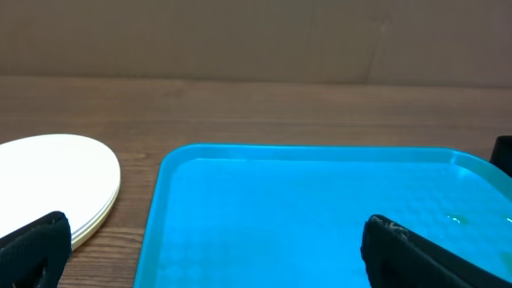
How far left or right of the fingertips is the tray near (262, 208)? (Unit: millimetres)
right 48 millimetres
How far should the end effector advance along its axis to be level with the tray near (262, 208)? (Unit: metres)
0.175 metres
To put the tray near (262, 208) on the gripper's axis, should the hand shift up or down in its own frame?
down
